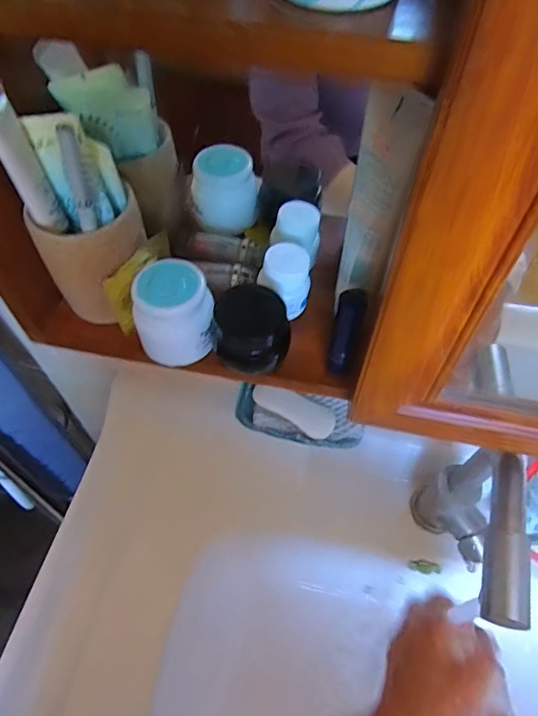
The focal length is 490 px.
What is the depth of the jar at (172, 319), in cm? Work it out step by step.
Endpoints: (172, 258), (172, 367)
True size ≈ 7.7 cm
Size in the image = 367 − 258 = 109 px
Depth = focal length × true size ÷ size in the image = 490 × 7.7 ÷ 109 = 34.6 cm
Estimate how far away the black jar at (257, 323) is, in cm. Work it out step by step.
Endpoints: (252, 283), (252, 373)
True size ≈ 6.3 cm
Size in the image = 373 − 283 = 90 px
Depth = focal length × true size ÷ size in the image = 490 × 6.3 ÷ 90 = 34.3 cm
